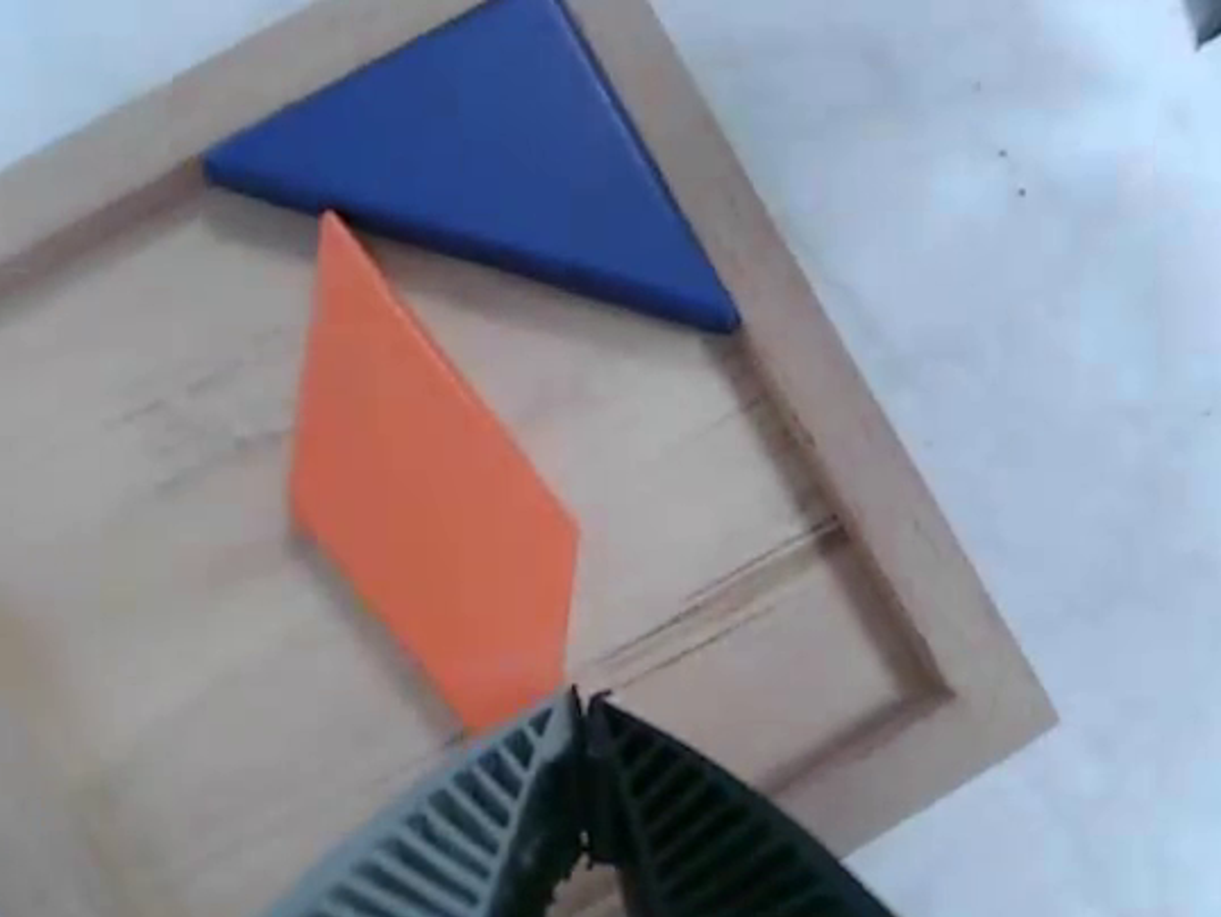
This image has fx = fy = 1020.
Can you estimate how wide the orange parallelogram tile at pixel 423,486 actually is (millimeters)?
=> Side to side, the width of the orange parallelogram tile at pixel 423,486 is about 27 millimeters.
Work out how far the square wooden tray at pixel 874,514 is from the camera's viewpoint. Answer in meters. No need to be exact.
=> In this image, the depth of the square wooden tray at pixel 874,514 is roughly 0.13 meters.
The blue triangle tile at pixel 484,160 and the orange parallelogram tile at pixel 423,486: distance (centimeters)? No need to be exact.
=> Going straight from the blue triangle tile at pixel 484,160 to the orange parallelogram tile at pixel 423,486 covers 4 centimeters.
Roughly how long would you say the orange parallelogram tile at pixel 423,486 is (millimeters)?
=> A ruler laid along the orange parallelogram tile at pixel 423,486 would read about 51 millimeters.
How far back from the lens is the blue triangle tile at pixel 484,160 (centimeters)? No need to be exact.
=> The distance between the lens and the blue triangle tile at pixel 484,160 is 12 centimeters.
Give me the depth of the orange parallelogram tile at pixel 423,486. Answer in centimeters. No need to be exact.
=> Relative to the camera, the orange parallelogram tile at pixel 423,486 sits at a depth of 13 centimeters.
